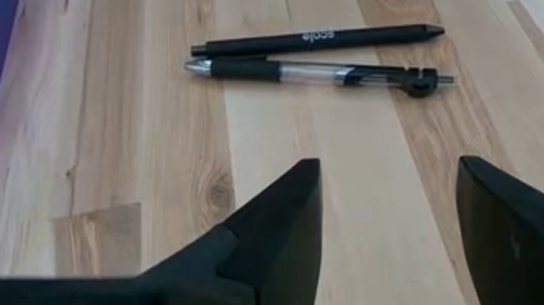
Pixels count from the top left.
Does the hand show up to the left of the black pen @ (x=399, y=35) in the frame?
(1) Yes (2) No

1

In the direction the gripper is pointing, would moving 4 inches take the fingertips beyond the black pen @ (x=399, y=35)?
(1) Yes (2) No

2

